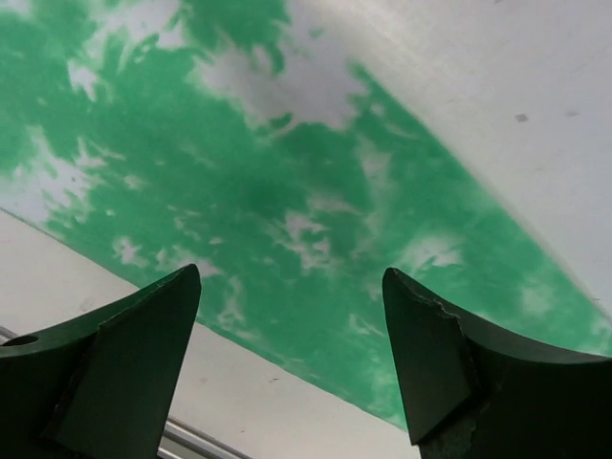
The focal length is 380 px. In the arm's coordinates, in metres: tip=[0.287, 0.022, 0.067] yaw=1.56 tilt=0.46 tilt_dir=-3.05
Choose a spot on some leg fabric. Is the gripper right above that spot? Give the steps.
Leg fabric: pixel (286, 191)
Where the gripper would land: (300, 221)
Error right in the image ≈ -0.007 m
Error up in the image ≈ 0.017 m
Image right, in the arm's axes = (cos(yaw), sin(yaw)) = (cos(1.56), sin(1.56)) = (0.011, 1.000)
Image up, in the arm's axes = (-sin(yaw), cos(yaw)) = (-1.000, 0.011)
Move = error right × image right + error up × image up = -0.007 × (0.011, 1.000) + 0.017 × (-1.000, 0.011) = (-0.017, -0.007) m
New position = tip + move = (0.287, 0.022) + (-0.017, -0.007) = (0.270, 0.015) m
Distance to move = √((-0.017)² + (-0.007)²) = 0.018 m
Lined up (within 0.02 m)? 0.018 < 0.02, so yes
